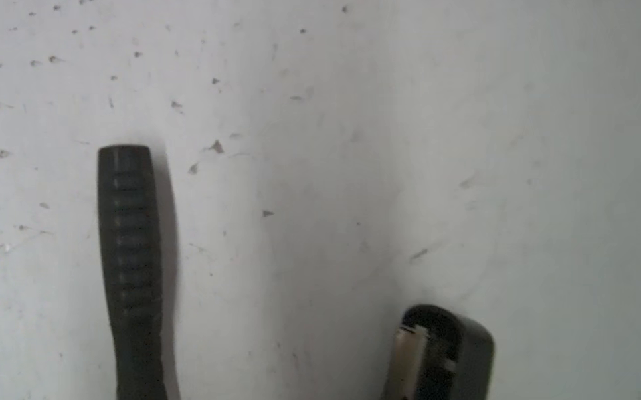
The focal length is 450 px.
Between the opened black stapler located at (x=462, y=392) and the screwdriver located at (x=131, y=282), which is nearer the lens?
Closer: the screwdriver

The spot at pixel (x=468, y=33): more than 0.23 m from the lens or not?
No

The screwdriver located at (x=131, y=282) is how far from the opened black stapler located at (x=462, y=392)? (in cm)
10.1 cm or so.

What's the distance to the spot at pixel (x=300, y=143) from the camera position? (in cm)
It's roughly 15.0 cm from the lens.

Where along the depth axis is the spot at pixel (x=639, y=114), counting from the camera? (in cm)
Looks like 22.0 cm.

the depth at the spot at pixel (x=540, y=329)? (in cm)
The depth is 19.8 cm.

